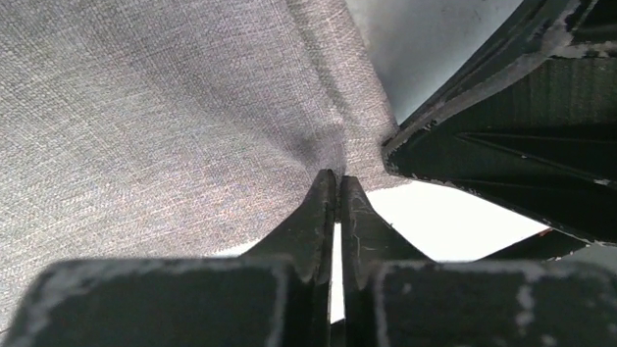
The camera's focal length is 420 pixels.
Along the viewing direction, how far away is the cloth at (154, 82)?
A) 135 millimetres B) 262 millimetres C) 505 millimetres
A
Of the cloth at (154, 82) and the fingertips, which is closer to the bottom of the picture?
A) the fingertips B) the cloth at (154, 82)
A
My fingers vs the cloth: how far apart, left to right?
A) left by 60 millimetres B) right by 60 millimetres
A
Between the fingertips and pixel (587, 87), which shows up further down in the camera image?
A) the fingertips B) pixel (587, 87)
A
